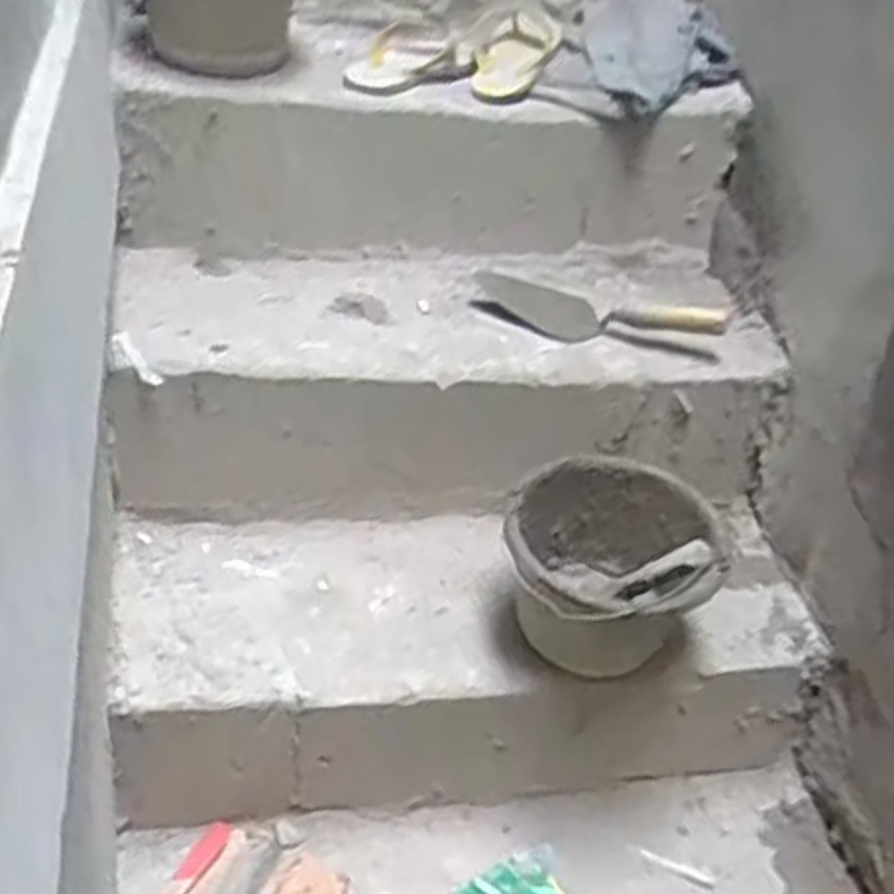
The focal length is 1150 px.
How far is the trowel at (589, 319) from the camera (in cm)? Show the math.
Endpoints: (475, 284), (728, 328)
Real size ≈ 30.8 cm
Size in the image = √((728 - 475)² + (328 - 284)²) = 257 px
Depth = focal length × real size / size in the image = 1150 × 30.8 / 257 = 137.8 cm
